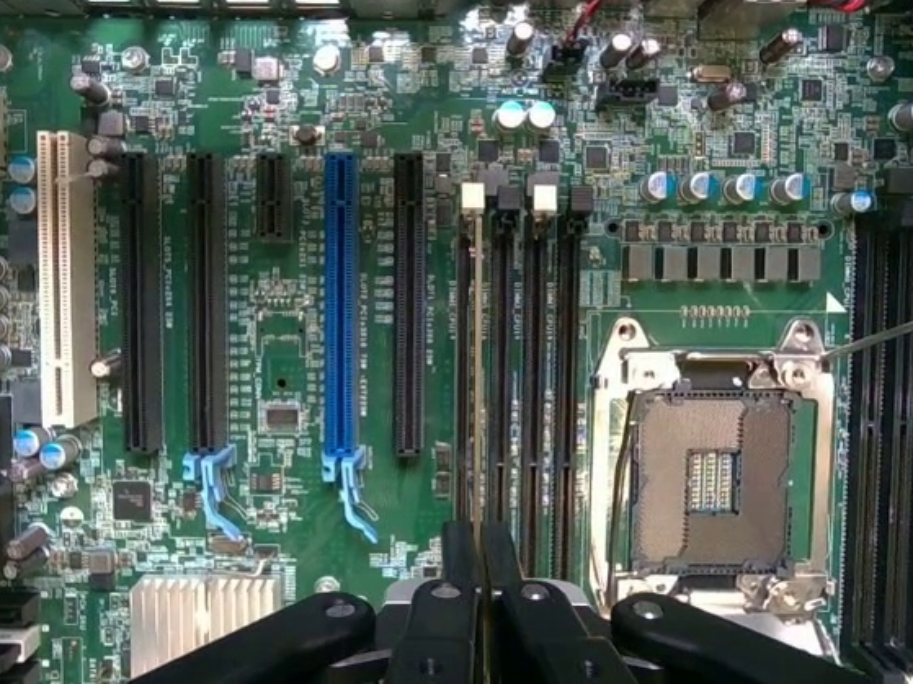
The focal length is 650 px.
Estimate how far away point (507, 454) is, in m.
0.201
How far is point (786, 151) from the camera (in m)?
0.200
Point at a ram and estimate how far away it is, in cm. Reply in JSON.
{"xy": [472, 389], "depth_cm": 20.1}
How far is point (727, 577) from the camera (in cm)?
20.3
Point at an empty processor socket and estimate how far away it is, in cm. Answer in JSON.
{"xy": [714, 480], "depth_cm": 20.3}
